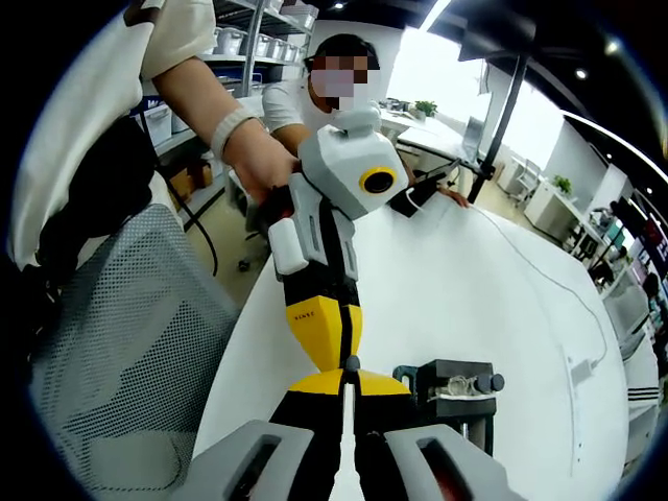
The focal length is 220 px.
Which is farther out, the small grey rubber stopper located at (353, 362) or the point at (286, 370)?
The point at (286, 370).
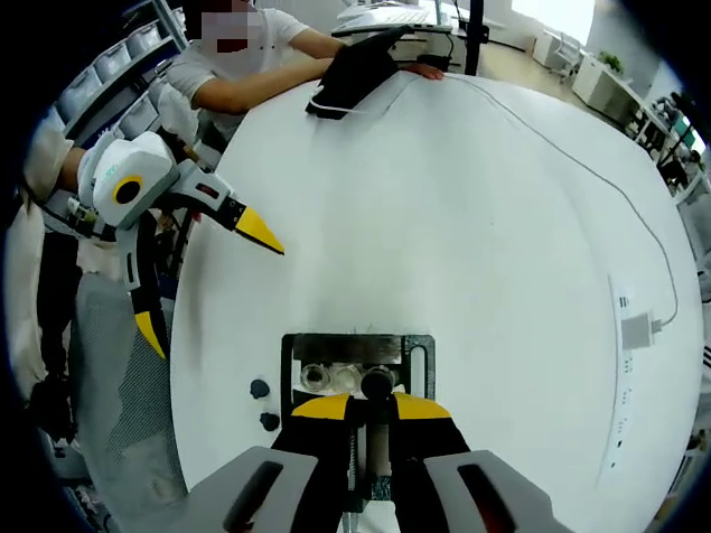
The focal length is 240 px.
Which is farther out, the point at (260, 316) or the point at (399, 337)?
The point at (260, 316).
